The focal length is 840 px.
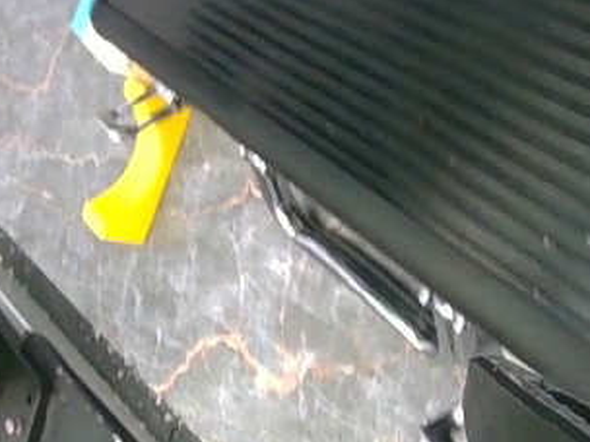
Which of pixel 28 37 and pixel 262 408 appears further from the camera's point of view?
pixel 28 37

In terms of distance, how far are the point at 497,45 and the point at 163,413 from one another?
0.850 feet

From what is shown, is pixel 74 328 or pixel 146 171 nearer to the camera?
pixel 146 171

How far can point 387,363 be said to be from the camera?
0.29m

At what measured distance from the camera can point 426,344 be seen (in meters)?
0.27

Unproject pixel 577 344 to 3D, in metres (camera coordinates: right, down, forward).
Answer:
(0.056, 0.025, 0.172)

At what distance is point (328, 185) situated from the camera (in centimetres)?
23.1

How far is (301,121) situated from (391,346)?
0.302ft

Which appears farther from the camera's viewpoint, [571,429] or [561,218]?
[561,218]

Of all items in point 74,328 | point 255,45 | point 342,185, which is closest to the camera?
point 342,185

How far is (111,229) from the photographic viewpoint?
0.41 metres

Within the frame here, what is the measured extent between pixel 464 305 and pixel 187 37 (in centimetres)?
15.1

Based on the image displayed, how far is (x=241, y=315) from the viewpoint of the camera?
354mm

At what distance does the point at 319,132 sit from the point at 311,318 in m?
0.11

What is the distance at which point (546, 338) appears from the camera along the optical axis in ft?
0.58

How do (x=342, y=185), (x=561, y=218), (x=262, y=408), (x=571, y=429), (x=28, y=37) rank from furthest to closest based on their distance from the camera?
(x=28, y=37) → (x=262, y=408) → (x=342, y=185) → (x=561, y=218) → (x=571, y=429)

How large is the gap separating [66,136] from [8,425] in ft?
0.58

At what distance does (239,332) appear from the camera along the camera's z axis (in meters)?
0.35

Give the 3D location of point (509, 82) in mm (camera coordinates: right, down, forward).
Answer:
(48, -31, 194)

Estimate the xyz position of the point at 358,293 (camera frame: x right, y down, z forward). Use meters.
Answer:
(0.021, 0.026, 0.295)

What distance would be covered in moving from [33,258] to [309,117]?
12.69 inches

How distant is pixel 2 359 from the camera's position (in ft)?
1.65

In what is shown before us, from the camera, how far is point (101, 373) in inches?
17.26
